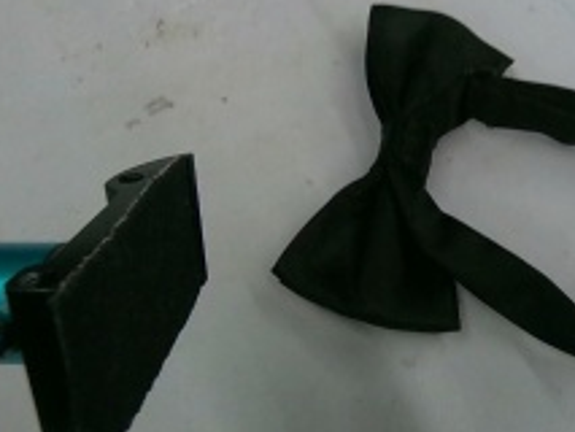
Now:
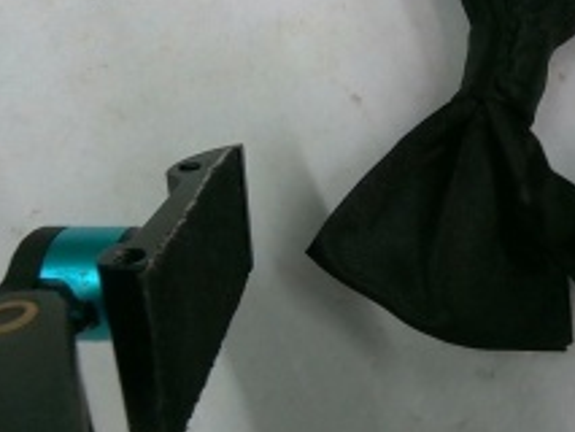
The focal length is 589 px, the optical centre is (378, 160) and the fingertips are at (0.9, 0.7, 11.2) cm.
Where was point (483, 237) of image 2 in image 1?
[392, 254]
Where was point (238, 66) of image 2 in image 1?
[228, 166]
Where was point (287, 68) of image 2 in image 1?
[261, 166]
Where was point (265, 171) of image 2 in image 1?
[247, 229]
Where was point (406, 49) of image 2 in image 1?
[344, 149]
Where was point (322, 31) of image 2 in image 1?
[286, 141]
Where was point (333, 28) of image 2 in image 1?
[294, 139]
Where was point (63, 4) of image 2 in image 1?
[108, 134]
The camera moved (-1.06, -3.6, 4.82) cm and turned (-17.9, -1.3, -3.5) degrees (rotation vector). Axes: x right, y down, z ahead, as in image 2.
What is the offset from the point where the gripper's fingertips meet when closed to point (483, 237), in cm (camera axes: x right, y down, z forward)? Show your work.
In image 1: (392, 254)
Lens distortion: small
Without the rotation = (392, 254) rotated by (17.9, 1.3, 3.5) degrees = (405, 70)
Shift in y = 70 - 237 = -167 px
Pixels from centre = 70 - 160 = -90 px
Depth = (focal length · move down - pixels from centre · move ahead) / shift = (589 · (-3.6) - (-90) · 4.82) / (-167) = (-2120.4 - (-433.8)) / (-167) = -1686.6 / (-167) = 10.1 cm
Right of the camera = (x - centre x) · depth / focal length = (483 - 378) · 10.1 / 589 = 1.8 cm
Down from the camera = (y - centre y) · depth / focal length = (237 - 160) · 10.1 / 589 = 1.3 cm
Offset = (right, down, depth) - fingertips = (1.8, 1.3, 10.1) - (0.9, 0.7, 11.2) = (0.9, 0.6, -1.1) cm
If I closed now, would that point be between the fingertips? yes
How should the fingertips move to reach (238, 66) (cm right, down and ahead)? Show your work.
In image 1: (228, 166)
Lens distortion: small
Without the rotation = (228, 166) rotated by (17.9, 1.3, 3.5) degrees = (241, -32)
Shift in y = -32 - 66 = -98 px
Pixels from centre = -32 - 160 = -192 px
Depth = (focal length · move down - pixels from centre · move ahead) / shift = (589 · (-3.6) - (-192) · 4.82) / (-98) = (-2120.4 - (-925.44)) / (-98) = -1194.96 / (-98) = 12.2 cm
Right of the camera = (x - centre x) · depth / focal length = (238 - 378) · 12.2 / 589 = -2.9 cm
Down from the camera = (y - centre y) · depth / focal length = (66 - 160) · 12.2 / 589 = -1.9 cm
Offset = (right, down, depth) - fingertips = (-2.9, -1.9, 12.2) - (0.9, 0.7, 11.2) = (-3.8, -2.6, 1.0) cm
If I closed now, would that point be between the fingertips? no
